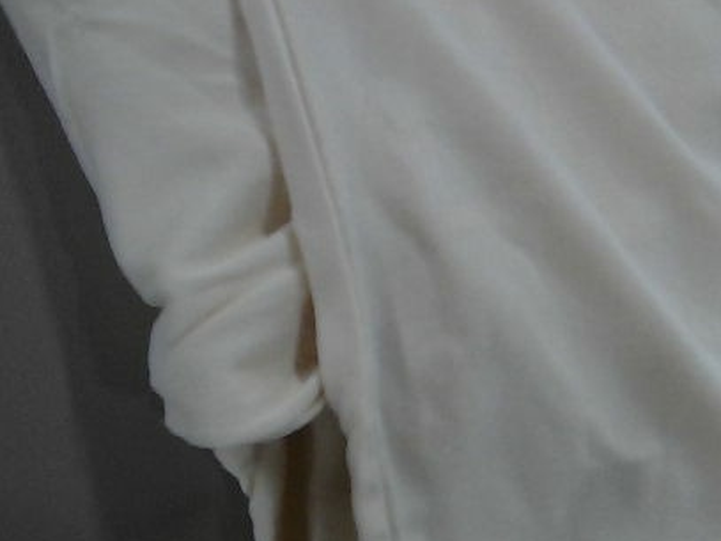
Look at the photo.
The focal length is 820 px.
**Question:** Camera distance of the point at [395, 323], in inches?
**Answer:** 6.0 in.

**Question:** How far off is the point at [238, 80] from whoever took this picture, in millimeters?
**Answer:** It's 144 mm away.

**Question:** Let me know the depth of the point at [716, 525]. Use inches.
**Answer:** About 6.9 in from the camera.

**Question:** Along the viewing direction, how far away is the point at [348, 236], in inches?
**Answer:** Roughly 5.7 in from the viewpoint.

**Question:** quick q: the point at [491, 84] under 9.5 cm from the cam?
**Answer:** nope

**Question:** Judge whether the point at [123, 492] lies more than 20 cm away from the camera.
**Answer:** nope

